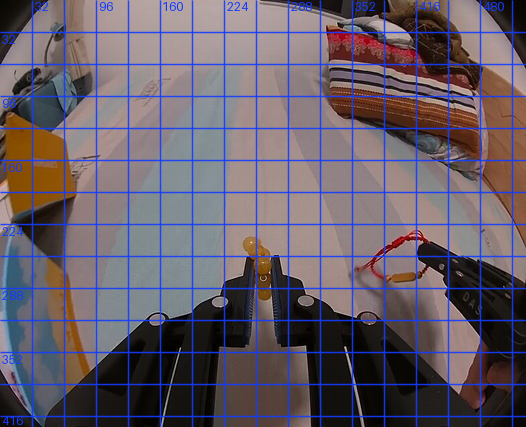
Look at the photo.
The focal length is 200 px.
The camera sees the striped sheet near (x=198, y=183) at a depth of 30.7 cm.
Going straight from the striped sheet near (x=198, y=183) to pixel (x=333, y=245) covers 22.1 cm.
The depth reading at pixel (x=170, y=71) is 72.7 cm.
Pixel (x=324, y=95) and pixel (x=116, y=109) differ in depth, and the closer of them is pixel (x=116, y=109).
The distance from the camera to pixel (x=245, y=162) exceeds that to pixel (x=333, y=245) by 10.7 cm.
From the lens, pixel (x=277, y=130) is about 46.3 cm away.
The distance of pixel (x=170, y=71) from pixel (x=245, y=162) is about 82.3 cm.
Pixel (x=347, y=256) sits 23.9 cm from the camera.
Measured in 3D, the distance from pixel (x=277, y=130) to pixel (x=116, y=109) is 61.8 cm.
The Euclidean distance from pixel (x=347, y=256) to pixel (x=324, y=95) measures 72.4 cm.
